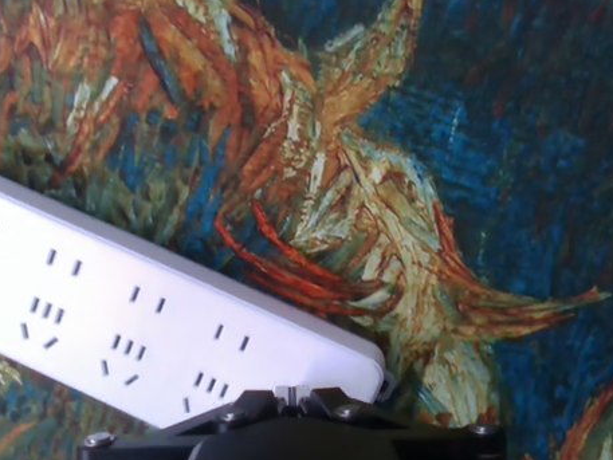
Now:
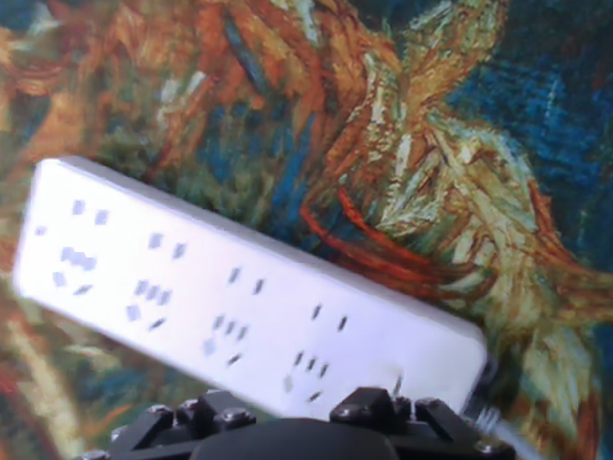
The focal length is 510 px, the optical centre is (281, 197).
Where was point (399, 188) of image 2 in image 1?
[312, 205]
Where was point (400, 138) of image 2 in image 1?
[314, 156]
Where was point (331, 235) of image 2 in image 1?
[245, 249]
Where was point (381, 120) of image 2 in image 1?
[296, 137]
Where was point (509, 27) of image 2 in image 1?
[417, 55]
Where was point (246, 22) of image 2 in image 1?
[163, 31]
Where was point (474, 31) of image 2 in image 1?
[385, 57]
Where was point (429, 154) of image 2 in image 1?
[342, 173]
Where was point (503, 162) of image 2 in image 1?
[410, 184]
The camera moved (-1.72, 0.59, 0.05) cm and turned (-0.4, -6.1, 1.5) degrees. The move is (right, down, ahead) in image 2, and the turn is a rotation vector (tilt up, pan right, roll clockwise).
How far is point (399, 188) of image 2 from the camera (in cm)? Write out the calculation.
In image 1: (312, 205)
Lens distortion: small
With the camera's turn undone = (312, 205) rotated by (0.4, 6.1, -1.5) degrees = (367, 200)
Disparity in x = 367 - 399 = -32 px
Pixels from centre = 367 - 281 = 86 px
Depth = (focal length * move right - pixels from centre * move ahead) / disparity = (510 * (-1.72) - 86 * 0.05) / (-32) = (-877.2 - 4.3) / (-32) = -881.5 / (-32) = 27.5 cm
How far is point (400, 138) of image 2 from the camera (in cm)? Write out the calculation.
In image 1: (314, 156)
Lens distortion: small
With the camera's turn undone = (314, 156) rotated by (0.4, 6.1, -1.5) degrees = (368, 150)
Disparity in x = 368 - 400 = -32 px
Pixels from centre = 368 - 281 = 87 px
Depth = (focal length * move right - pixels from centre * move ahead) / disparity = (510 * (-1.72) - 87 * 0.05) / (-32) = (-877.2 - 4.35) / (-32) = -881.55 / (-32) = 27.5 cm
